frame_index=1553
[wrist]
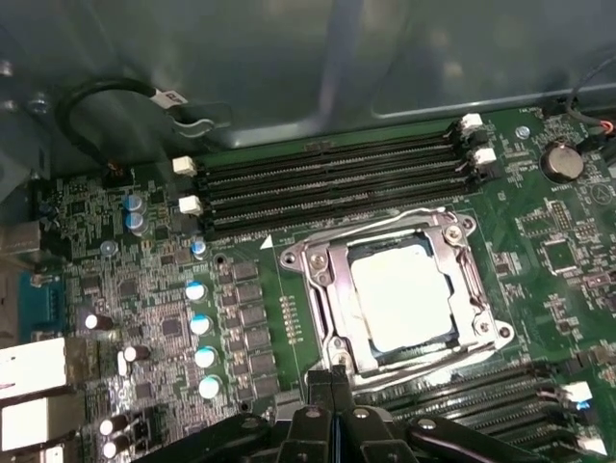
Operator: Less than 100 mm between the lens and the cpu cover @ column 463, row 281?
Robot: No
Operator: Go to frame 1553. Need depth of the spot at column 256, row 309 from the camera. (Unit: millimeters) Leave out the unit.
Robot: 169
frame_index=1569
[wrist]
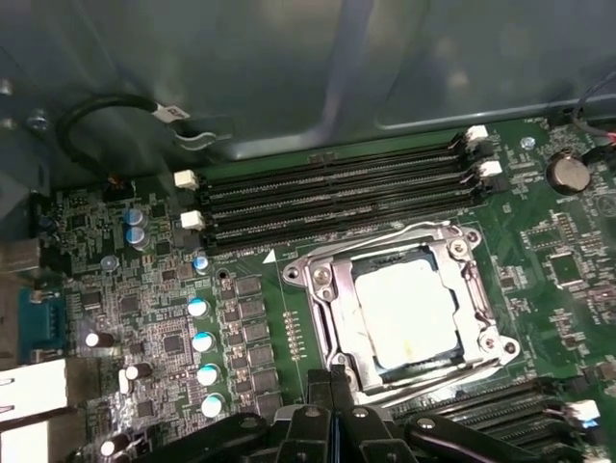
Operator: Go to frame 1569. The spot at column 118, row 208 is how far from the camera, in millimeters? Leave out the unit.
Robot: 183
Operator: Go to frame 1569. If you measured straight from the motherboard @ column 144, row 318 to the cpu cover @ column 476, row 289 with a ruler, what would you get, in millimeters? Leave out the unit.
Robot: 155
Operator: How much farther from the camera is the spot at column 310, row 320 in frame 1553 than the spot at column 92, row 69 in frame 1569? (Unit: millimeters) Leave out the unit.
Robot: 52
